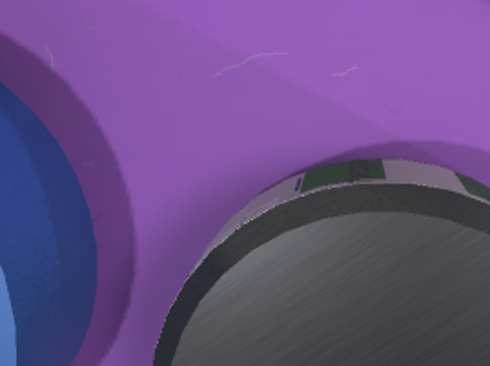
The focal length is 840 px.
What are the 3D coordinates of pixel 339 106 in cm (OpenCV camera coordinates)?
(1.9, -1.5, 17.2)

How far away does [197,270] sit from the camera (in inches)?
5.84

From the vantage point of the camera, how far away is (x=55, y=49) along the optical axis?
0.578 feet

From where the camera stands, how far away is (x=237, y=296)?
0.14 metres

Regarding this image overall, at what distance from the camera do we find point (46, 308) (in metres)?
0.15

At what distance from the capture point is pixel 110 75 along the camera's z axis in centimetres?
17.6

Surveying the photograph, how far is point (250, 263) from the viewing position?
0.470 ft

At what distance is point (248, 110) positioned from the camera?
0.17 metres

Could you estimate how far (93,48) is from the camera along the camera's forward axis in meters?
0.17

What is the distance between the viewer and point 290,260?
14.2 centimetres
